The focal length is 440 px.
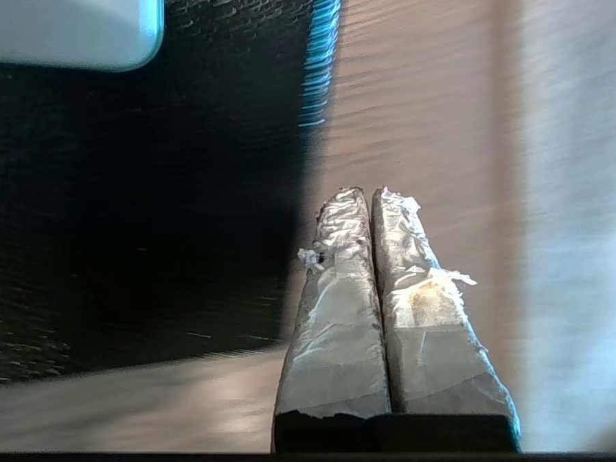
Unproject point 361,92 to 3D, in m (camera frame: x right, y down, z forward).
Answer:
(0.033, -0.085, 0.270)

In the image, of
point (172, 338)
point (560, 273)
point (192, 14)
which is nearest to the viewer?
point (192, 14)

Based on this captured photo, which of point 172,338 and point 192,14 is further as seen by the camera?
point 172,338

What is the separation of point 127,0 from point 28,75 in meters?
0.055

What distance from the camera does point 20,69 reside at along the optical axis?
201 mm

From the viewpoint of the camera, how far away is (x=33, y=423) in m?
0.273

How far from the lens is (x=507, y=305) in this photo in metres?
0.419

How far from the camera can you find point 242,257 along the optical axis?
0.924ft

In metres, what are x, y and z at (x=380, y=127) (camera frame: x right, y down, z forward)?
(0.047, -0.067, 0.286)

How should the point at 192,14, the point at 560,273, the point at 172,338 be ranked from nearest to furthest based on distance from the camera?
1. the point at 192,14
2. the point at 172,338
3. the point at 560,273

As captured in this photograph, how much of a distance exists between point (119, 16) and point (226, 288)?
0.161 meters

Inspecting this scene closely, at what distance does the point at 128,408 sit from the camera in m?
0.295

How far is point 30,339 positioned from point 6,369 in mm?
22

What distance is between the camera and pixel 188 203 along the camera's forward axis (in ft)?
0.831

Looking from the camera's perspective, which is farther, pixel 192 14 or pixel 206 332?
pixel 206 332

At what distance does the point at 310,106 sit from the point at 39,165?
0.143m

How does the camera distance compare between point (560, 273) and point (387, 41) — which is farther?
point (560, 273)

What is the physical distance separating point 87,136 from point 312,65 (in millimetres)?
123

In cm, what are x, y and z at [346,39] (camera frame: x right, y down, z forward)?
(2.2, -11.0, 25.3)

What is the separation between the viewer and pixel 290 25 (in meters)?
0.236

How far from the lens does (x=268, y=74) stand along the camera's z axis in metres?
0.242

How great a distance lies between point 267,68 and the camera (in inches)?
9.45

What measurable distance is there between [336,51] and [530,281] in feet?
0.986
